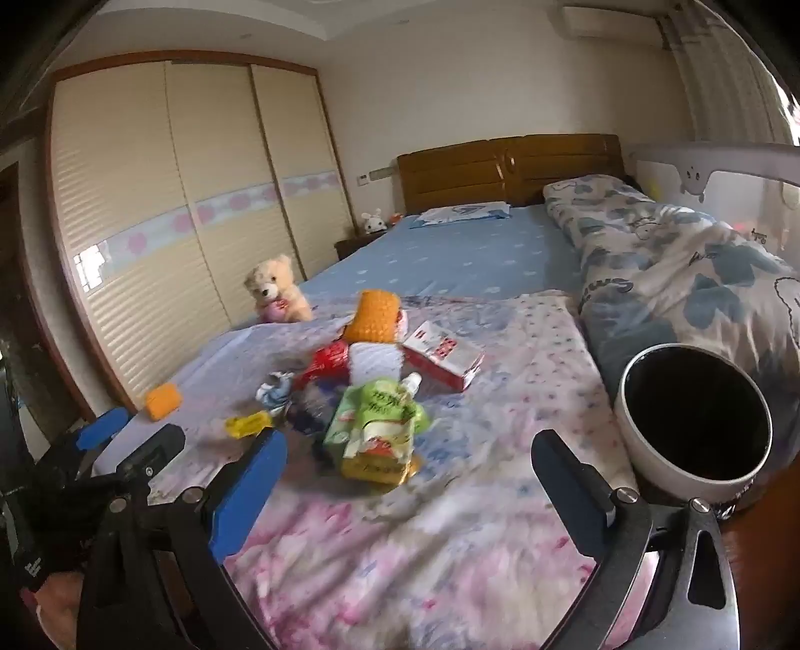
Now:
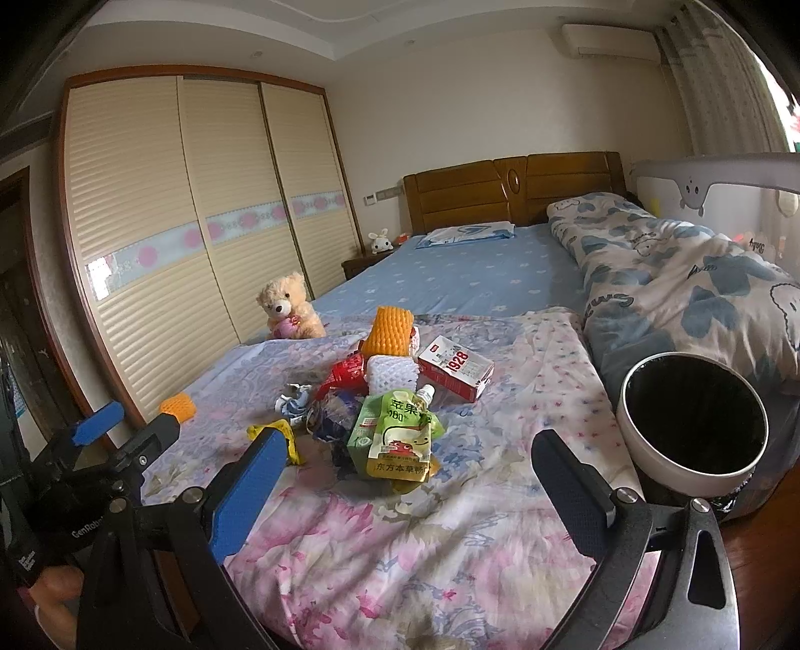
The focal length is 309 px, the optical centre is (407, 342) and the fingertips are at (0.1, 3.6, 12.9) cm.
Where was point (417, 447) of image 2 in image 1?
[397, 446]
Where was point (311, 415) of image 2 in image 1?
[291, 406]
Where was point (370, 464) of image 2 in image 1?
[346, 463]
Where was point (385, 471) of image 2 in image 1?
[362, 471]
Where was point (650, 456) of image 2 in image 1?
[649, 458]
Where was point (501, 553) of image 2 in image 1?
[485, 561]
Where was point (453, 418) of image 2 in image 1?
[439, 409]
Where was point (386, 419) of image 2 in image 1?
[366, 412]
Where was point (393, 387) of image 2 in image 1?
[375, 376]
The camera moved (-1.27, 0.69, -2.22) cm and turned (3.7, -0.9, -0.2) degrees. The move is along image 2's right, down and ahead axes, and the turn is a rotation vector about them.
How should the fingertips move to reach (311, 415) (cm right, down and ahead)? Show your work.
Match in image 1: (291, 406)
Lens distortion: too large to triangulate
Depth by eye: about 33.9 cm
Right of the camera: about -11.1 cm
Down from the camera: about 8.4 cm
Offset = (right, down, depth) - fingertips = (-11.1, 8.4, 33.9) - (0.1, 3.6, 12.9) = (-11.2, 4.8, 21.0) cm
Would closing now pinch that exact spot? no
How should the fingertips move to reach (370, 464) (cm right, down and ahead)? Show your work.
Match in image 1: (346, 463)
Lens distortion: small
Without the rotation = (346, 463) rotated by (-3.7, 0.9, 0.2) degrees = (349, 486)
Parallax in y = 486 - 464 = 22 px
Pixels from centre = 486 - 342 = 144 px
Depth = (focal length * move down - pixels from centre * move ahead) / parallax = (309 * 0.69 - 144 * (-2.22)) / 22 = (213.21 - (-319.68)) / 22 = 532.89 / 22 = 24.2 cm
Right of the camera: about -3.1 cm
Down from the camera: about 10.1 cm
Offset = (right, down, depth) - fingertips = (-3.1, 10.1, 24.2) - (0.1, 3.6, 12.9) = (-3.2, 6.5, 11.3) cm
Would closing now pinch that exact spot? no
